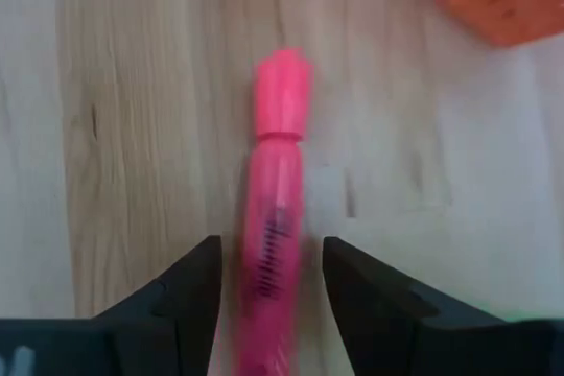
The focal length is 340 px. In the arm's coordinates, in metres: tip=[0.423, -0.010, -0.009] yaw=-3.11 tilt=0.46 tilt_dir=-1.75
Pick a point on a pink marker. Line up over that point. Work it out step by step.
Pink marker: pixel (271, 209)
Spot straight below the gripper: (273, 247)
Offset right in the image ≈ -0.003 m
Offset up in the image ≈ 0.012 m
Image right, in the arm's axes = (cos(yaw), sin(yaw)) = (cos(-3.11), sin(-3.11)) = (-1.000, -0.032)
Image up, in the arm's axes = (-sin(yaw), cos(yaw)) = (0.032, -1.000)
Move = offset right × image right + offset up × image up = -0.003 × (-1.000, -0.032) + 0.012 × (0.032, -1.000) = (0.003, -0.012) m
Goal = tip + move = (0.423, -0.010) + (0.003, -0.012) = (0.426, -0.022) m
Length of the move = √(0.003² + (-0.012)²) = 0.012 m
Already lined up (within 0.02 m)? 0.012 < 0.02, so yes
